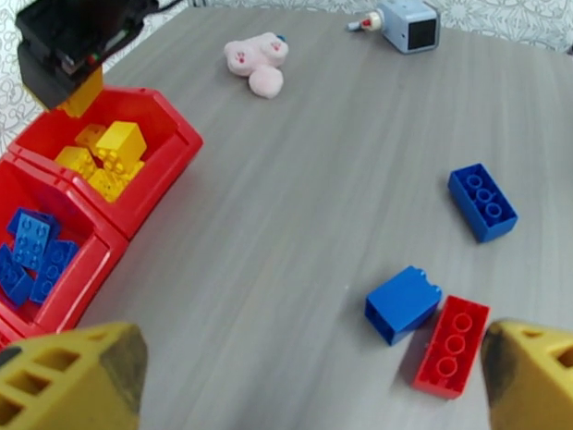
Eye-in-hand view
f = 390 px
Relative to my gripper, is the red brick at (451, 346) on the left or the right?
right

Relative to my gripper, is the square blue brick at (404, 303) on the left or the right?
right

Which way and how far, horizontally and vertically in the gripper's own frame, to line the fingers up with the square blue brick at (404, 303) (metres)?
right by 0.060m and down by 0.094m

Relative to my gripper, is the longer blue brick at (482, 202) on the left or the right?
right

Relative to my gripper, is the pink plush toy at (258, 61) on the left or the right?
left

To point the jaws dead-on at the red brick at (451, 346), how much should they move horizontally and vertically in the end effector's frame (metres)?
right by 0.091m and down by 0.115m

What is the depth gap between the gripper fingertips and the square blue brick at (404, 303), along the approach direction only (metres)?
0.099m

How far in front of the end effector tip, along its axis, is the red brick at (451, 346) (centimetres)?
7.6cm

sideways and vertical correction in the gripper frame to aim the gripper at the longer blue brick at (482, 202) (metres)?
right by 0.138m and down by 0.071m

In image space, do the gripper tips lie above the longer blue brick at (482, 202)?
no

